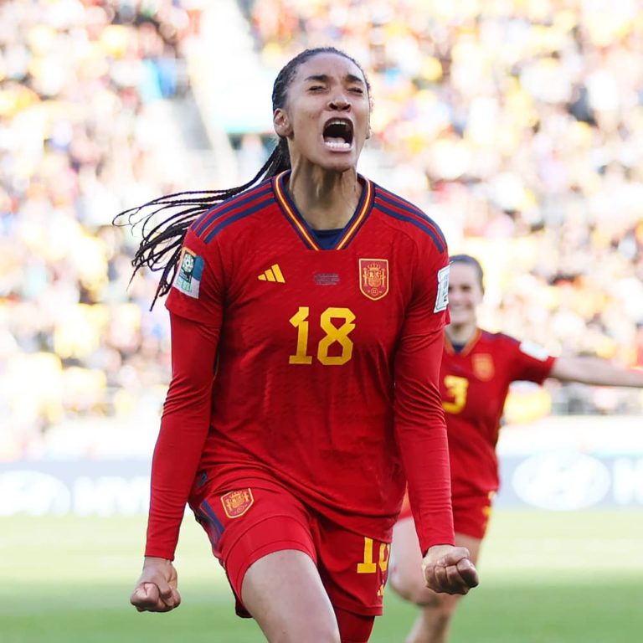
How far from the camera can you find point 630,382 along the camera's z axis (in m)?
15.0

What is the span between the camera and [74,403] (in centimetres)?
3569

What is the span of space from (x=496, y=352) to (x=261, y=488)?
7.10 metres

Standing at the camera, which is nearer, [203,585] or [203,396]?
[203,396]

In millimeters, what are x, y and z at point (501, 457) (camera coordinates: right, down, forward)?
(2040, 1538, 33687)

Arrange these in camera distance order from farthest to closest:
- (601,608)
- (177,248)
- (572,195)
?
1. (572,195)
2. (601,608)
3. (177,248)

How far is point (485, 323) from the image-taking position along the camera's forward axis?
37469mm

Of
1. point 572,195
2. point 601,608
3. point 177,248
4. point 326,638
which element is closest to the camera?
point 326,638

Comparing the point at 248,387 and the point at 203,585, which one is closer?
the point at 248,387

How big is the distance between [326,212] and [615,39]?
112 feet

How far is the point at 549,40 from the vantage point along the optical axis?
43062 millimetres

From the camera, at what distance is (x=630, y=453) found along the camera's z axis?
33437 millimetres

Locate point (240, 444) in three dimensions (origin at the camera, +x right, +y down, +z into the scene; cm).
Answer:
(-25, 38, 920)

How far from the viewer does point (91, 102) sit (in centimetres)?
4297

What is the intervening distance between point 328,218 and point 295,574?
1.40m

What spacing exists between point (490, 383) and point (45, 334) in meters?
23.4

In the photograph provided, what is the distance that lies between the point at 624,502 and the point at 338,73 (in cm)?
2531

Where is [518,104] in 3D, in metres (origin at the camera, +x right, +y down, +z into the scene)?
(2.80, -3.08, 42.25)

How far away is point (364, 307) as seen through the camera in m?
9.01

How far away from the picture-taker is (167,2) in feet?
149

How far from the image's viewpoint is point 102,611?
21156 millimetres

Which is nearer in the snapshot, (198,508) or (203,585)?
(198,508)

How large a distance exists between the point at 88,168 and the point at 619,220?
7.55 meters
